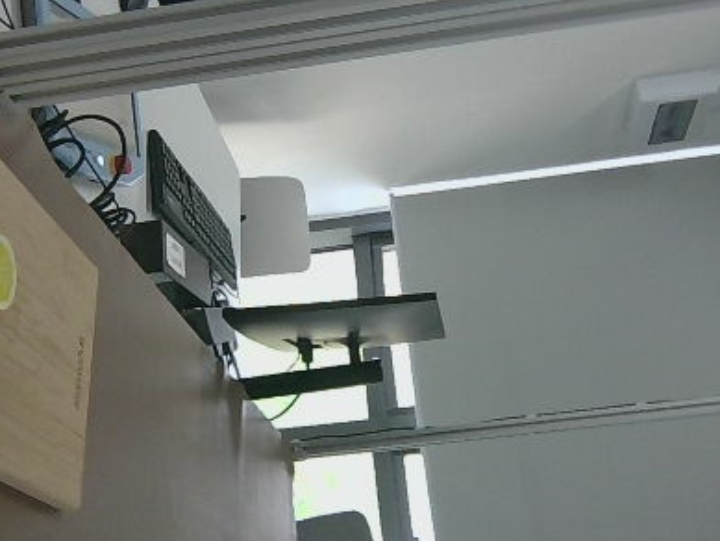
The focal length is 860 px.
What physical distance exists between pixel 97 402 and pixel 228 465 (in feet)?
1.555

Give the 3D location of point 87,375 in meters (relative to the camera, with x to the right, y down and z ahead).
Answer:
(-0.259, 0.099, 0.808)

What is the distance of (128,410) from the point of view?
0.935 meters

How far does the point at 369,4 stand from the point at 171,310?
610mm

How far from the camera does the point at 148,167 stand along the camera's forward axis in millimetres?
1424

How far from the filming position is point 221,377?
1.326 m

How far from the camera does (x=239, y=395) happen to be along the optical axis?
1412 mm

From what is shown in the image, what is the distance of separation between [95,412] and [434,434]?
1.028m

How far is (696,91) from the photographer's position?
2.828 m

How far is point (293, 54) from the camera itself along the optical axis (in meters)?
0.659

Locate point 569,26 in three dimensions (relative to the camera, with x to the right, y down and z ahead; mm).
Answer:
(161, -188, 672)

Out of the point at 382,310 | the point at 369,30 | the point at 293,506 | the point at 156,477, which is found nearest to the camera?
the point at 369,30

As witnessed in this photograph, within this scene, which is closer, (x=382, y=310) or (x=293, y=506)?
(x=382, y=310)

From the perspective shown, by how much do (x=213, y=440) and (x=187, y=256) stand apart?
0.301 metres

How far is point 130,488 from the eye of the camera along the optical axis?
912 millimetres

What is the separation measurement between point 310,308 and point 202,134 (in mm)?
691

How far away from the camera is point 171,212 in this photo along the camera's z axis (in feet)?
4.654

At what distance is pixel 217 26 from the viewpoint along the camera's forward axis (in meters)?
0.637

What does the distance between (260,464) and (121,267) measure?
25.16 inches

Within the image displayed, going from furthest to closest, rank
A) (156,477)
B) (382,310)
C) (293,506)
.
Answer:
(293,506), (382,310), (156,477)

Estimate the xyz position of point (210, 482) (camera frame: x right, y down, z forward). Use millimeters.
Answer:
(-209, 295, 1190)

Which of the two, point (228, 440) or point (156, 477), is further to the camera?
point (228, 440)
